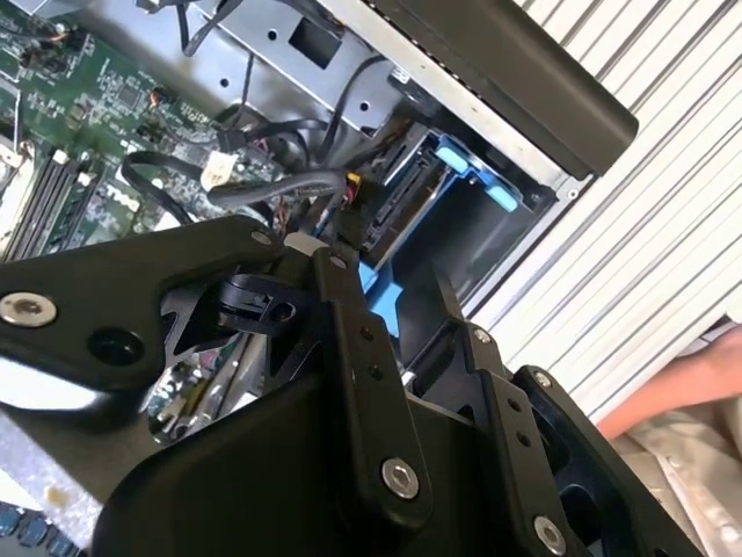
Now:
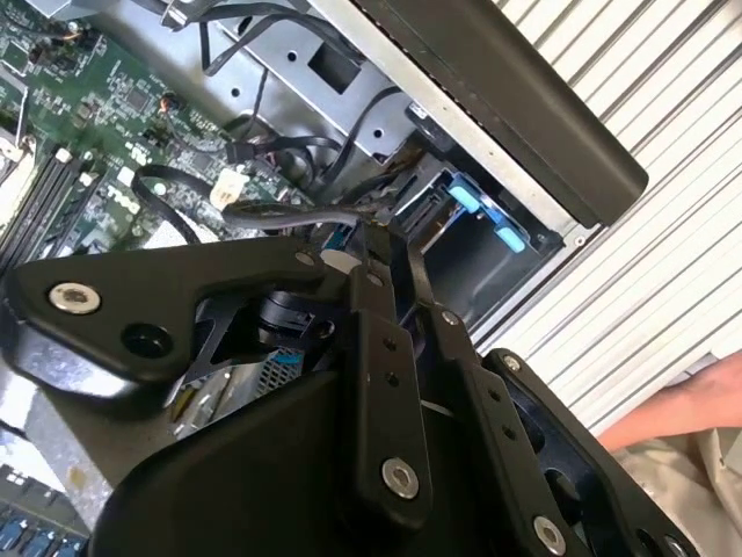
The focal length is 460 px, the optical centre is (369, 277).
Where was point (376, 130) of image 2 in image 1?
[362, 103]
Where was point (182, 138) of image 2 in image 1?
[175, 132]
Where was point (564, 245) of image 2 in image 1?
[557, 199]
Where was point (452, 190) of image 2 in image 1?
[439, 153]
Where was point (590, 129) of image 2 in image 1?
[574, 77]
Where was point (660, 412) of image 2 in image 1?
[678, 382]
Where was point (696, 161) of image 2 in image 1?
[696, 118]
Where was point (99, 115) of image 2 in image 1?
[92, 115]
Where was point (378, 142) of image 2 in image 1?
[365, 115]
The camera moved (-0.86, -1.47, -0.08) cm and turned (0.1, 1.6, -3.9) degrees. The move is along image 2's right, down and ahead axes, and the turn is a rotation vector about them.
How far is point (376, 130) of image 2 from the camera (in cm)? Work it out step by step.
Match in image 1: (362, 103)
Lens distortion: small
With the camera's turn undone = (362, 103) rotated by (-0.1, -1.6, 3.9) degrees = (361, 103)
Disparity in y = 103 − 130 = -27 px
Pixels from centre = 103 − 277 = -174 px
Depth = (focal length × move down − pixels from centre × move ahead) / disparity = (460 × (-1.47) − (-174) × (-0.08)) / (-27) = (-676.2 − 13.92) / (-27) = -690.12 / (-27) = 25.6 cm
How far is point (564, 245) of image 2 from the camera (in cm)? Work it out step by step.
Match in image 1: (557, 199)
Lens distortion: small
With the camera's turn undone = (557, 199) rotated by (-0.1, -1.6, 3.9) degrees = (547, 213)
Disparity in y = 213 − 245 = -32 px
Pixels from centre = 213 − 277 = -64 px
Depth = (focal length × move down − pixels from centre × move ahead) / disparity = (460 × (-1.47) − (-64) × (-0.08)) / (-32) = (-676.2 − 5.12) / (-32) = -681.32 / (-32) = 21.3 cm
